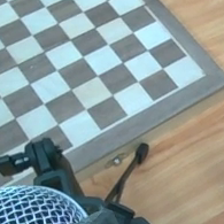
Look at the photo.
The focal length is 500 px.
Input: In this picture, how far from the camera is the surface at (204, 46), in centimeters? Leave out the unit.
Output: 59.2
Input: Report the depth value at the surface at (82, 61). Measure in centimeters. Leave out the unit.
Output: 57.0
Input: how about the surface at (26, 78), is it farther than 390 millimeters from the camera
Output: yes
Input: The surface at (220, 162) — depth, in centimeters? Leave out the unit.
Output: 50.6
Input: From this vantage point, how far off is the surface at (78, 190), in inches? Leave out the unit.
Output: 12.7
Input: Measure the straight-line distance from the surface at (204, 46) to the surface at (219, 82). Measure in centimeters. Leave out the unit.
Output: 7.6
